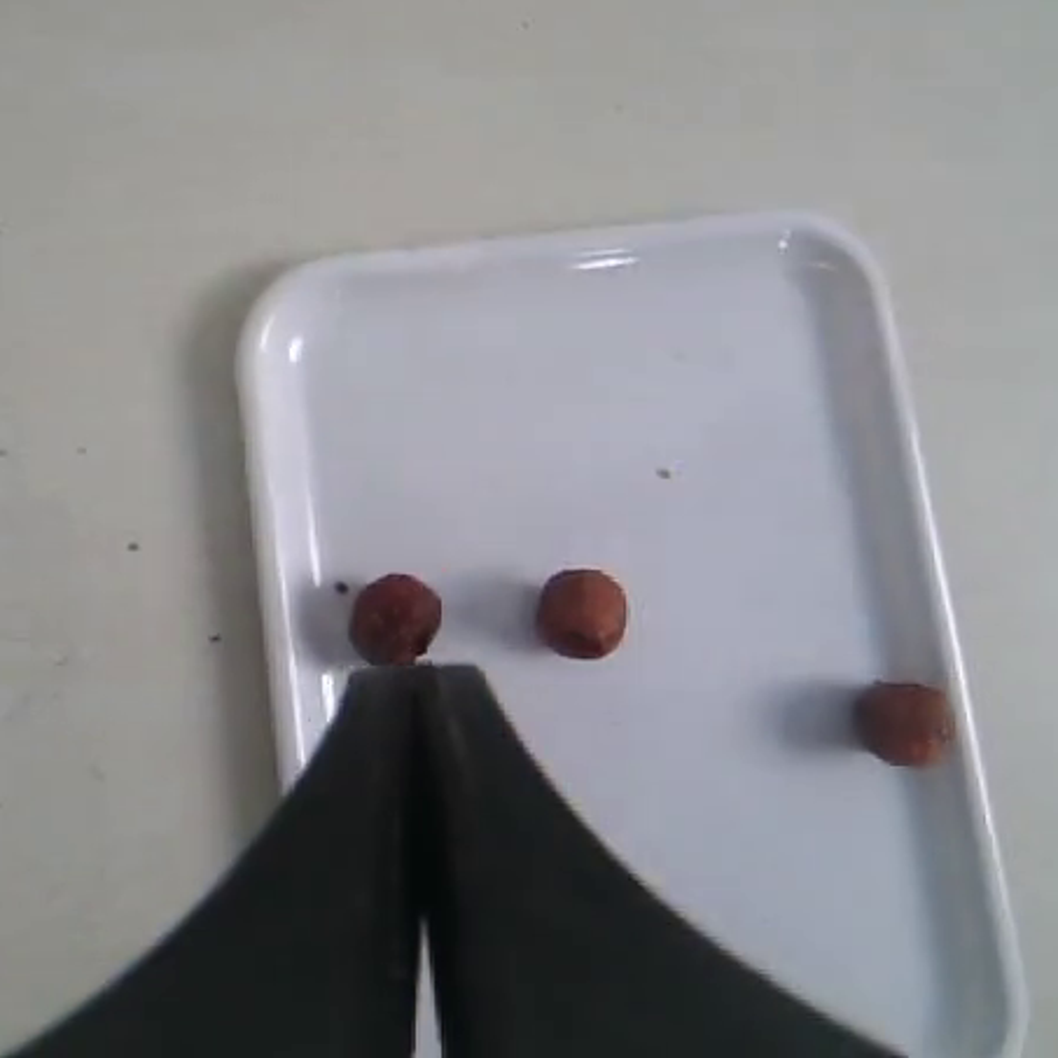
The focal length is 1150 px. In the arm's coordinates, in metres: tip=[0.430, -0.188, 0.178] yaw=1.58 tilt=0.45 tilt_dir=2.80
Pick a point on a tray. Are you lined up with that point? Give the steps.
Tray: pixel (666, 405)
Where the gripper would land: (291, 604)
Error right in the picture ≈ 0.111 m
Error up in the picture ≈ 0.056 m
Picture right, in the arm's axes = (cos(yaw), sin(yaw)) = (cos(1.58), sin(1.58)) = (-0.009, 1.000)
Picture up, in the arm's axes = (-sin(yaw), cos(yaw)) = (-1.000, -0.009)
Move = error right * picture right + error up * picture up = 0.111 * (-0.009, 1.000) + 0.056 * (-1.000, -0.009) = (-0.057, 0.110) m
New position = tip + move = (0.430, -0.188) + (-0.057, 0.110) = (0.373, -0.078) m
Distance to move = sqrt((-0.057)^2 + 0.110^2) = 0.124 m
Lined up (within 0.02 m)? 0.124 >= 0.02, so no
